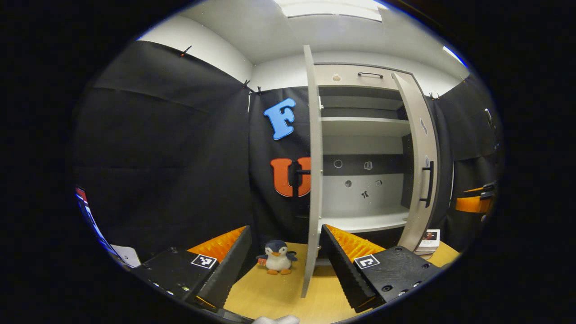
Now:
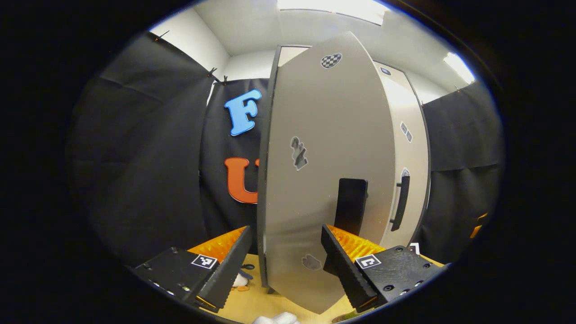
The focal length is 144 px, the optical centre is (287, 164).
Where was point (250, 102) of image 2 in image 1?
[286, 110]
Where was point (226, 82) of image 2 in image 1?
[260, 92]
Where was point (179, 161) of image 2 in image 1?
[231, 164]
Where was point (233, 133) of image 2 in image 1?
[275, 137]
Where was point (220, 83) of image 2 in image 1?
[255, 94]
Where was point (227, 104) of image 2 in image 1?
[265, 112]
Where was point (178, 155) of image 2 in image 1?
[230, 158]
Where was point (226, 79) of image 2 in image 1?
[259, 89]
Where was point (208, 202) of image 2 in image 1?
[256, 198]
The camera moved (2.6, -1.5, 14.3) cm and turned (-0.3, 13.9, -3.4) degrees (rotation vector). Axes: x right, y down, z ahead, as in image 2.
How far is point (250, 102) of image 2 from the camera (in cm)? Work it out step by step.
Match in image 1: (286, 110)
Lens distortion: too large to triangulate
Estimated depth ≈ 87.6 cm
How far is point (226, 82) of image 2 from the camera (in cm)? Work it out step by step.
Match in image 1: (260, 92)
Lens distortion: too large to triangulate
Estimated depth ≈ 89.1 cm
